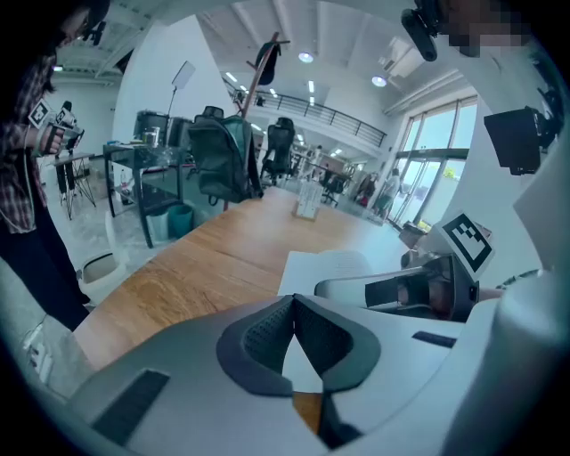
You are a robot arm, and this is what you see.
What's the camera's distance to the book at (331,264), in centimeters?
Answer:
32.4 cm
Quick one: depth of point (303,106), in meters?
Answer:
4.339 m
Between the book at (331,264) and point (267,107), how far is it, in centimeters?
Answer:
679.6 cm
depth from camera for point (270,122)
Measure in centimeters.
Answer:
481.5 cm
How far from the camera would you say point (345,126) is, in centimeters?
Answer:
443.3 cm
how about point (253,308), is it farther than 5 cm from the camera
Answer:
Yep
